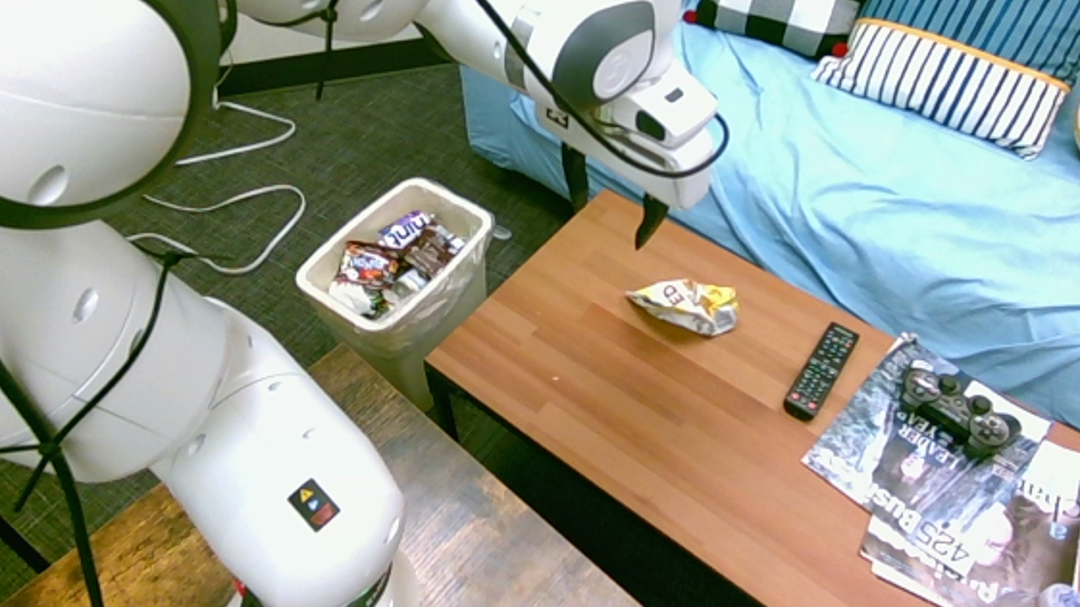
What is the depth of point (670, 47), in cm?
65.0
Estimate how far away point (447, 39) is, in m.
0.60
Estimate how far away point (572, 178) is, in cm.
81.5
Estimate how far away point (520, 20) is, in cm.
55.2
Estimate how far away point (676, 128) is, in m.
0.64
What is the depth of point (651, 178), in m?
0.71
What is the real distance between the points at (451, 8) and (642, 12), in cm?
14.6
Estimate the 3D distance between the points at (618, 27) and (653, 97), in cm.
11.9
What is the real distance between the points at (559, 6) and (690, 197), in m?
0.23
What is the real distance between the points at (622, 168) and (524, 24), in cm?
22.3
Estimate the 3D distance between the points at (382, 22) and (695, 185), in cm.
38.8
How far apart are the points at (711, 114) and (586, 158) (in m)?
0.17
